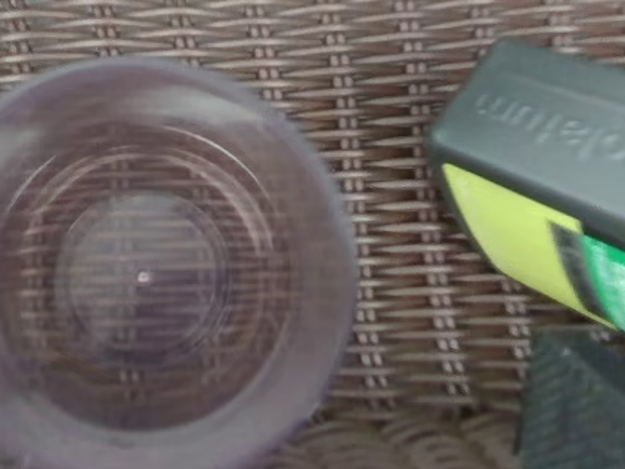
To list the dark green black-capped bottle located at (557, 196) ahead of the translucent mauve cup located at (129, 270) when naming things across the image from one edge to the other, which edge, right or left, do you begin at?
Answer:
right
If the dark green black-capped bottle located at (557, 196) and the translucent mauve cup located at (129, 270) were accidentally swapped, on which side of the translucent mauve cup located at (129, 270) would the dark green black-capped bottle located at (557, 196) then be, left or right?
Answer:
left
